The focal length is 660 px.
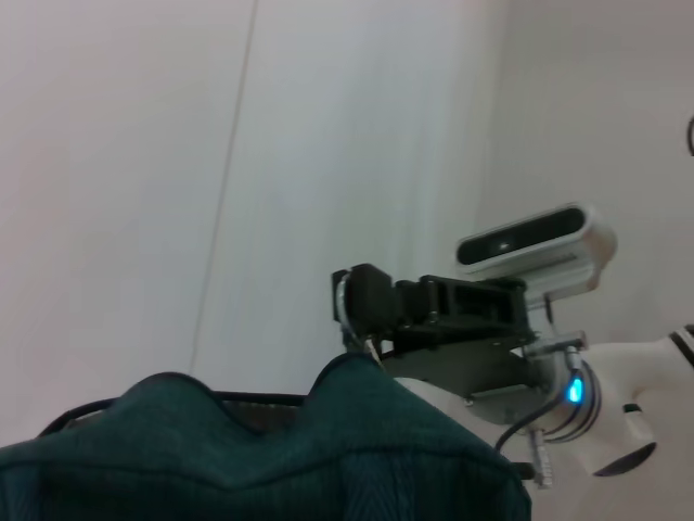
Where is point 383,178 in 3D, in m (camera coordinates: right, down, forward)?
(0.068, -0.135, 1.047)

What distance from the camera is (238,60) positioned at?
0.675 m

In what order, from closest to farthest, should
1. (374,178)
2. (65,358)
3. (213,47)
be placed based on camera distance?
(65,358) < (213,47) < (374,178)

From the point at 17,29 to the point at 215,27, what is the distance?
218mm

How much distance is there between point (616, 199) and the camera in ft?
4.634

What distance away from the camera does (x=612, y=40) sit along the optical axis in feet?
4.748

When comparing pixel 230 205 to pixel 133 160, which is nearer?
pixel 133 160

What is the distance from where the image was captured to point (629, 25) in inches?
56.63

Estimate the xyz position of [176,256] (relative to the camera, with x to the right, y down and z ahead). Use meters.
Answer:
(-0.157, -0.007, 0.635)

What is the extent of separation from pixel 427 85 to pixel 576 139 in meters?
0.460

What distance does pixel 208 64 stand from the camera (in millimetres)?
636

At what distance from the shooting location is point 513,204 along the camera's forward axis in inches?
57.68

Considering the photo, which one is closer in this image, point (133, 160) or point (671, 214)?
point (133, 160)

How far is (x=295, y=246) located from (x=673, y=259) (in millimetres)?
915

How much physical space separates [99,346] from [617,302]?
113.5 centimetres

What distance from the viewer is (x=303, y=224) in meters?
0.842

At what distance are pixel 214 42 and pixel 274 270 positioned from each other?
0.275 meters

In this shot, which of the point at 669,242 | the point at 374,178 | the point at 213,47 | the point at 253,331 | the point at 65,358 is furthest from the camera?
the point at 669,242

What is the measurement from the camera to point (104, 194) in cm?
54.4

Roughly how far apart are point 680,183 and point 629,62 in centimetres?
28.5

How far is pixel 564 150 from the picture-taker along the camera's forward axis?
4.764ft

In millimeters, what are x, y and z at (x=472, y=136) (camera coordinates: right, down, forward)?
(290, -280, 1454)

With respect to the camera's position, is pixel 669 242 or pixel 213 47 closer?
pixel 213 47
